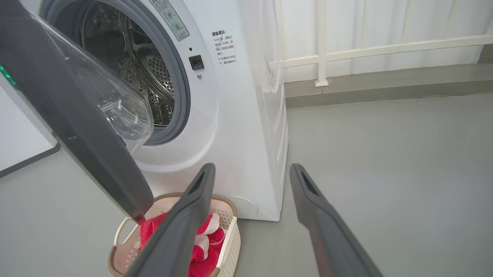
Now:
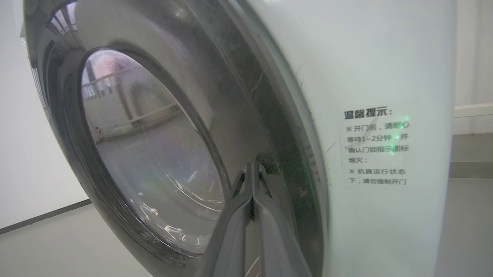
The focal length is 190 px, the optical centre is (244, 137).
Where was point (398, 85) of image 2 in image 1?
[219, 10]
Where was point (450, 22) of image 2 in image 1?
out of view
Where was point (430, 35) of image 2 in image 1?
out of view
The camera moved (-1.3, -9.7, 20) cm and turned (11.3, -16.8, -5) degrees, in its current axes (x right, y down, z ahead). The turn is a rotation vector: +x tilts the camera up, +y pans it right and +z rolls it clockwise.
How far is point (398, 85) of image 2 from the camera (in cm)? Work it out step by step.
Match in image 1: (219, 10)
Lens distortion: small
Without the rotation = (219, 10) rotated by (-11.3, 16.8, 5) degrees = (284, 58)
Shift in x = 284 - 398 = -114 px
Pixels from centre = 284 - 244 = 40 px
Depth = (focal length × move right - pixels from centre × move ahead) / shift = (190 × (-1.3) - 40 × 20) / (-114) = (-247 - 800) / (-114) = -1047 / (-114) = 9.2 cm
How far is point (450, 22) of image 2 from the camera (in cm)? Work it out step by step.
Match in image 1: out of view, so can't triangulate
Estimated depth ≈ 7.3 cm
